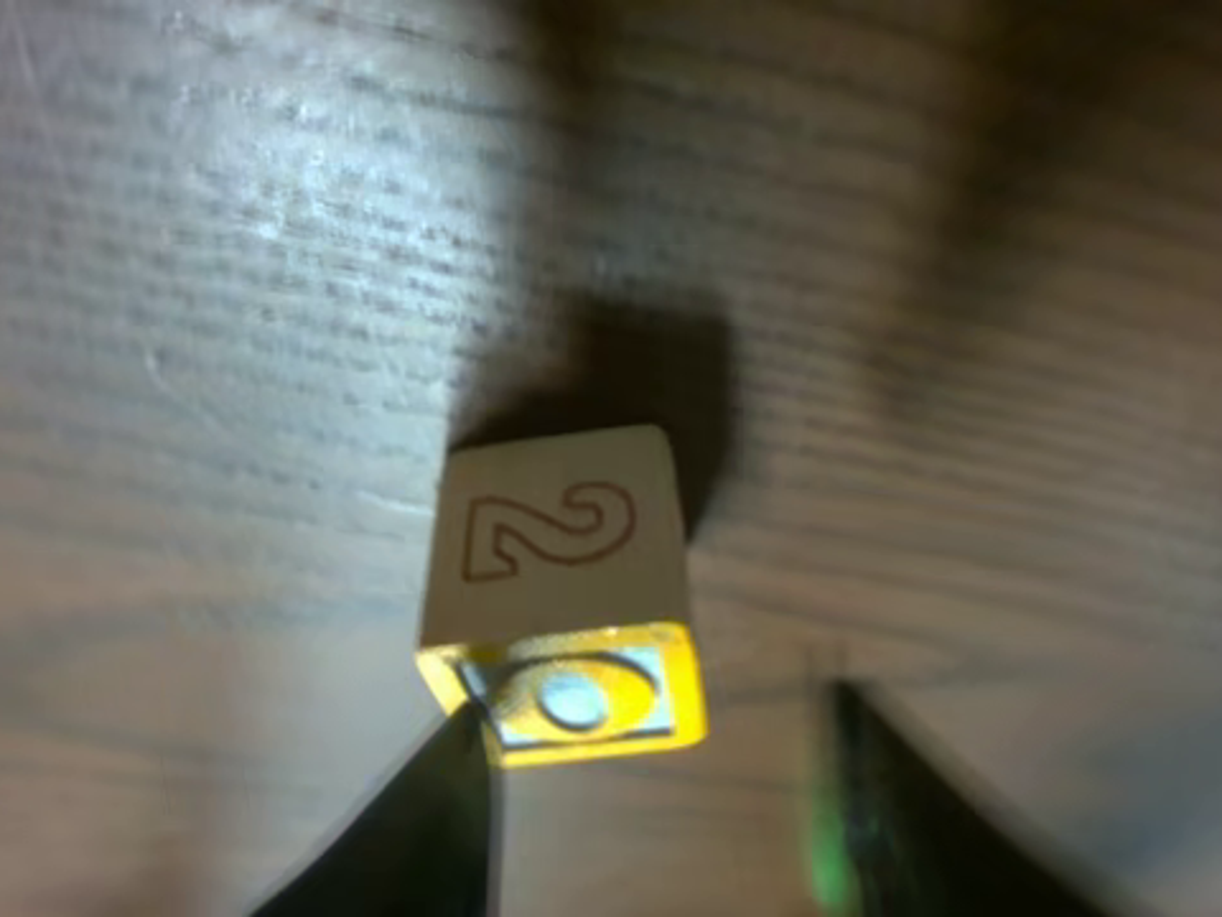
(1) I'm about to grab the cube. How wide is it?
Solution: 0.029 m.
